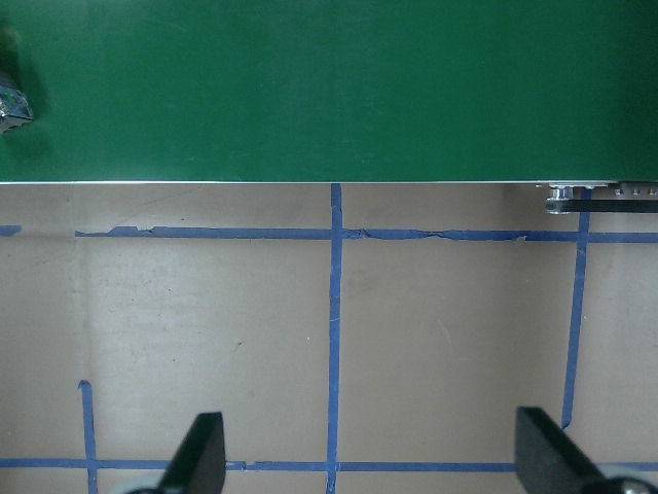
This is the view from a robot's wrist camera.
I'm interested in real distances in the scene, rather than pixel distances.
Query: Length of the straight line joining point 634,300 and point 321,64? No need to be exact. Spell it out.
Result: thirty-eight centimetres
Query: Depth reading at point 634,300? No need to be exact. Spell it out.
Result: forty-seven centimetres
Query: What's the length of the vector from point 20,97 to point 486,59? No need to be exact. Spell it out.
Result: thirty-six centimetres
